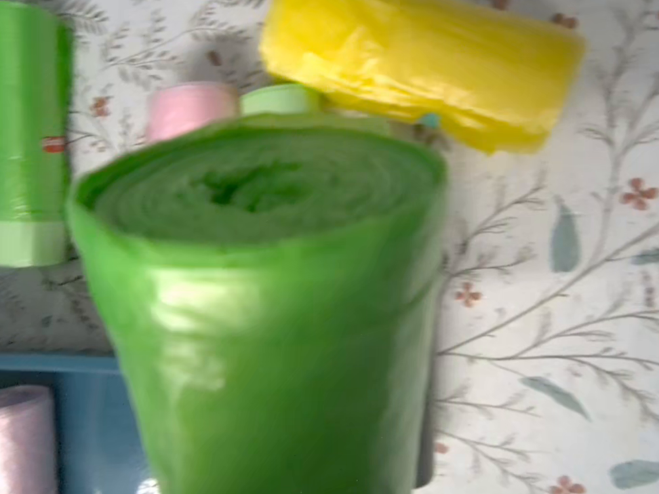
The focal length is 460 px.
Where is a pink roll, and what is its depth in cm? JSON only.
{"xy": [5, 421], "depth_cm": 27.8}
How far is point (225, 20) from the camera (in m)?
0.26
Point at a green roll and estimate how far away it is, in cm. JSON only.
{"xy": [23, 34], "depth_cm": 26.5}
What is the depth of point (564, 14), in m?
0.21
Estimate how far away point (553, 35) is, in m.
0.18
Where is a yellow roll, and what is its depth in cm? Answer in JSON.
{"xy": [403, 51], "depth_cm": 19.4}
